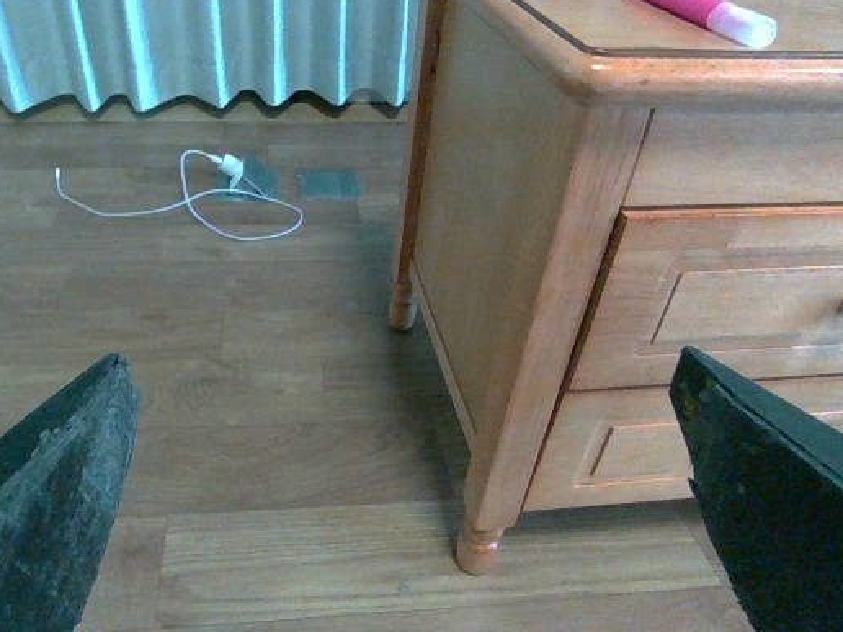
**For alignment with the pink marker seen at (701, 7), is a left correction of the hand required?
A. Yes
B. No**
B

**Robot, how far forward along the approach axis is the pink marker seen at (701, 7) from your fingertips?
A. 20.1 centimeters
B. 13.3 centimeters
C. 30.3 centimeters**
C

